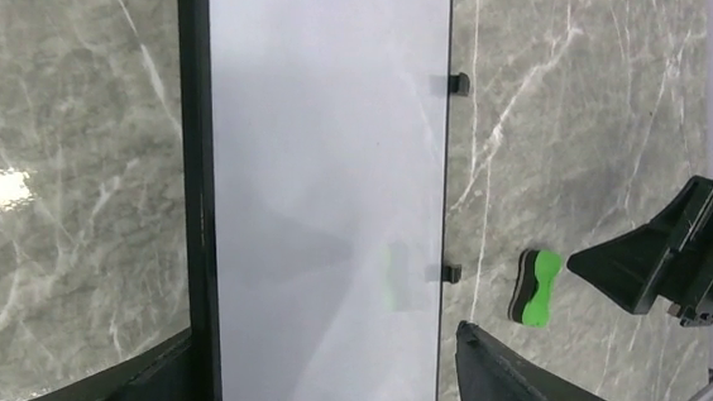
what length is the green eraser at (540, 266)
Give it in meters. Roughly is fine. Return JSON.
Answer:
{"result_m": 0.07}
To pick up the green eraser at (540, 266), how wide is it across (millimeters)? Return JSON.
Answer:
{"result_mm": 35}
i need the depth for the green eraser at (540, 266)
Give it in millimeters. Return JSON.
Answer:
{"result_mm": 463}
